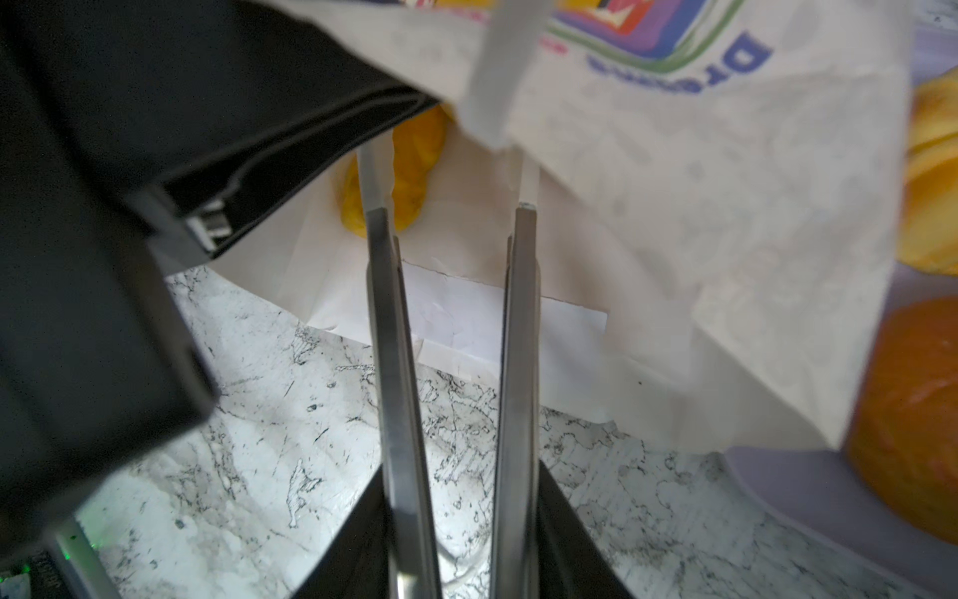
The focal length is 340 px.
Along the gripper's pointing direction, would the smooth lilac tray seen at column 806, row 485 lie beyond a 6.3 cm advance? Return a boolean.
False
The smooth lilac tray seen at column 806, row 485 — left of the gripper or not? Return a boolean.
False
